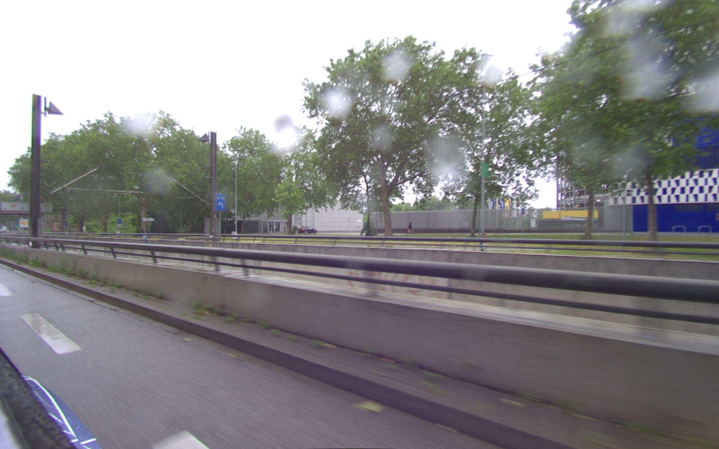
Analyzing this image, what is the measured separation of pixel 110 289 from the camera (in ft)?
26.4

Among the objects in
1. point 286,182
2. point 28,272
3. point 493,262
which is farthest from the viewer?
point 286,182

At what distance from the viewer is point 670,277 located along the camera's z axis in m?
8.34

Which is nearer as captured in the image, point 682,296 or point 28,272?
point 682,296

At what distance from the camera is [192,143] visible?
202ft

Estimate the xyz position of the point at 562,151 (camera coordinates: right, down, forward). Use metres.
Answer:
(19.22, -6.40, 34.41)

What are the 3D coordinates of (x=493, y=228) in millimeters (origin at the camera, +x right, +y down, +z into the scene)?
(18625, 713, 50070)

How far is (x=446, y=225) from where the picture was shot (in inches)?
2146

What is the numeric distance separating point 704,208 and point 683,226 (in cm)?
234

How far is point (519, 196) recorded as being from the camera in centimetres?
4073

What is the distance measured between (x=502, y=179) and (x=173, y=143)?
51.4 meters

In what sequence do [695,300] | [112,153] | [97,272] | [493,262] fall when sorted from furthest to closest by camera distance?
[112,153] > [493,262] > [97,272] > [695,300]

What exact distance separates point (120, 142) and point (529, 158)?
53.6 meters

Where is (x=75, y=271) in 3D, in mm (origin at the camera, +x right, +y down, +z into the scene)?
(-8084, 1349, 10838)

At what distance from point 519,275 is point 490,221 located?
138 feet

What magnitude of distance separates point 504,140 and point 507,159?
254cm

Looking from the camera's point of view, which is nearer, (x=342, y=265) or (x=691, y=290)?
(x=691, y=290)

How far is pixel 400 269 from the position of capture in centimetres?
1288

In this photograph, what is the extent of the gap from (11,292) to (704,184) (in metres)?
51.2

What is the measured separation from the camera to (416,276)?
12.5 m

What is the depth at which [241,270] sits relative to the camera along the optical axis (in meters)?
19.1

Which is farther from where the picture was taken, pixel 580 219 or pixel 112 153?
pixel 112 153

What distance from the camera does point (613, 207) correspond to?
1664 inches
